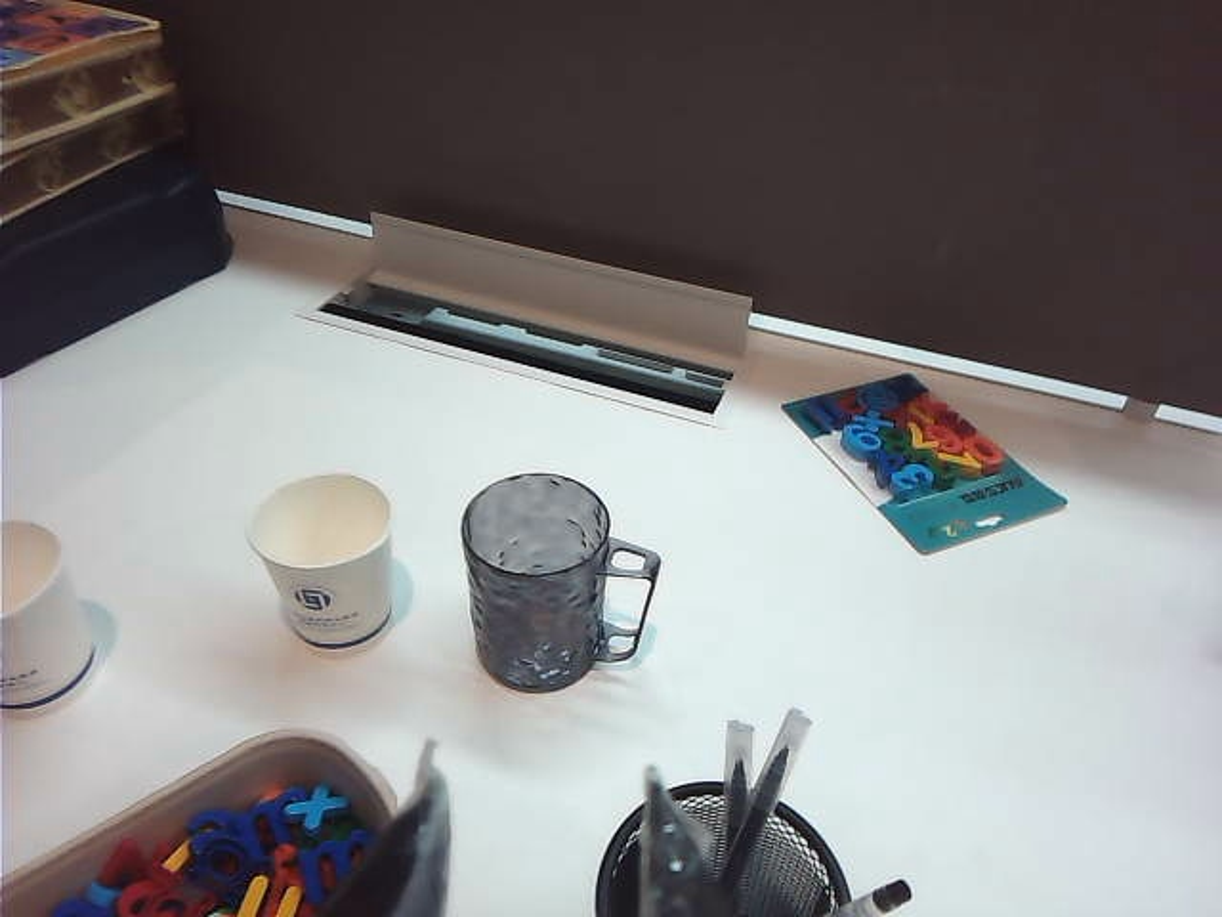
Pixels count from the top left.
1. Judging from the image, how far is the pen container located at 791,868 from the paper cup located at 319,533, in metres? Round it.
Straight line: 0.31 metres.
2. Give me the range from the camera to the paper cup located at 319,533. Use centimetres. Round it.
Roughly 50 centimetres.
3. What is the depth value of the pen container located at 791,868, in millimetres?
The pen container located at 791,868 sits about 332 millimetres away.
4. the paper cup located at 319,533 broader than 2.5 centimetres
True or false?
True.
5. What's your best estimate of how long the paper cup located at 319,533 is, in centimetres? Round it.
Approximately 9 centimetres.
